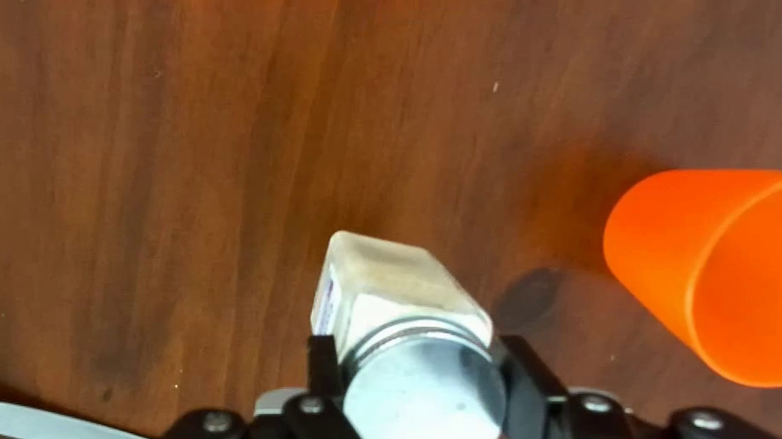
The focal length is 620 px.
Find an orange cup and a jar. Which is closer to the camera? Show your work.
Orange cup: at (656, 242), depth ≈ 24.0 cm
Jar: at (389, 271), depth ≈ 19.1 cm
Depths: 19.1 < 24.0
Answer: jar
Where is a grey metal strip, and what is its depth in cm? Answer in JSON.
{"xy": [36, 428], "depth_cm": 30.9}
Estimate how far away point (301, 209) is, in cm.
28.3
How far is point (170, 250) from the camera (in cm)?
28.8
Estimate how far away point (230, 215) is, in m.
0.283
